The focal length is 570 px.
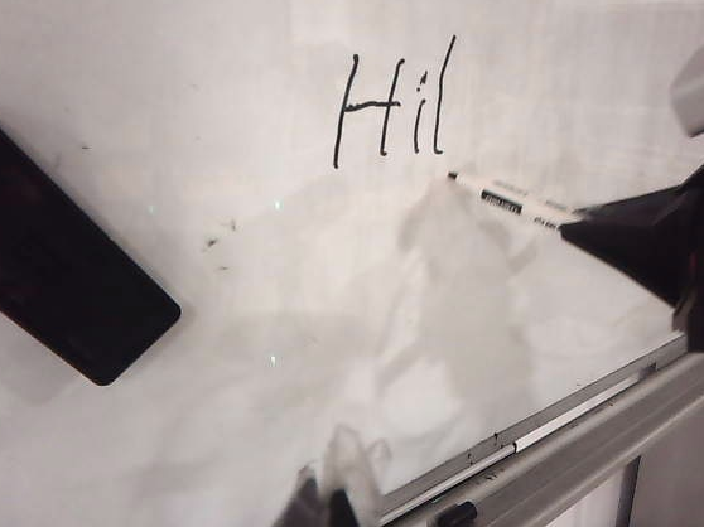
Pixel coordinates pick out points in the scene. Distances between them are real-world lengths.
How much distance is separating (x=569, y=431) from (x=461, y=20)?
0.430m

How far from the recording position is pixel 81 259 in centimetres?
24.1

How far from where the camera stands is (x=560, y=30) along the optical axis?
16.76 inches

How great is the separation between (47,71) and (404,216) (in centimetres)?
21.5

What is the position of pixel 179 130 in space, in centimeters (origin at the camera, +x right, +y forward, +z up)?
(-8.0, 27.2, 6.2)

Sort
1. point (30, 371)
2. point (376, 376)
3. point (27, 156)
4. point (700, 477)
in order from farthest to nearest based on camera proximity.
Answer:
point (700, 477)
point (376, 376)
point (30, 371)
point (27, 156)

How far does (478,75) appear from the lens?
0.385 m

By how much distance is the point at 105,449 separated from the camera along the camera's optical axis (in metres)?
0.292

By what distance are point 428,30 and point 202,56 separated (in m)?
0.146

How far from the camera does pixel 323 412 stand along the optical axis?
14.83 inches

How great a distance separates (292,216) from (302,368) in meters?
0.098

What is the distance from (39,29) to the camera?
0.751 feet

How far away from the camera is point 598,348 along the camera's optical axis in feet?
1.974

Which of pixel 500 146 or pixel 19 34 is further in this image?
pixel 500 146

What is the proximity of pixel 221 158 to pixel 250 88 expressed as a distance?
0.123 feet

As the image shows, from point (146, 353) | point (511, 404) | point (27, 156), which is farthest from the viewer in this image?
point (511, 404)

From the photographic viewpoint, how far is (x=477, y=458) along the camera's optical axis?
0.501m

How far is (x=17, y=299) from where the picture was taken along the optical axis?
231 mm

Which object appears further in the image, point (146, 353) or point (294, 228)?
point (294, 228)

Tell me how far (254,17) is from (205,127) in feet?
0.193

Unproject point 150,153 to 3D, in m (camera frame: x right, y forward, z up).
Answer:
(-0.092, 0.267, 0.050)

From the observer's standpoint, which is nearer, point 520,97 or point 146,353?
point 146,353

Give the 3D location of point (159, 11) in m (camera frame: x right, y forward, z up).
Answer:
(-0.083, 0.254, 0.109)
